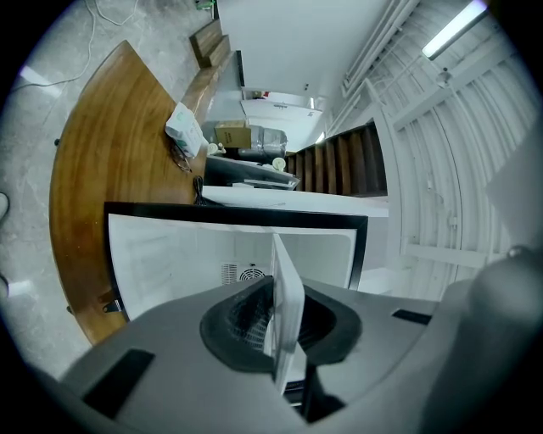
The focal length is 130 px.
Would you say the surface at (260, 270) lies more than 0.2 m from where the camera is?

Yes.

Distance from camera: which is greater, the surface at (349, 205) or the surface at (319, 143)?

surface at (319, 143)

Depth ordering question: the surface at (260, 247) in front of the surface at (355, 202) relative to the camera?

Yes.

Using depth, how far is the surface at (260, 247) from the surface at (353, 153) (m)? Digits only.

2.50

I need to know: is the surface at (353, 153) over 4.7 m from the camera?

No.

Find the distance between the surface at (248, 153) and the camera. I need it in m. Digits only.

2.05

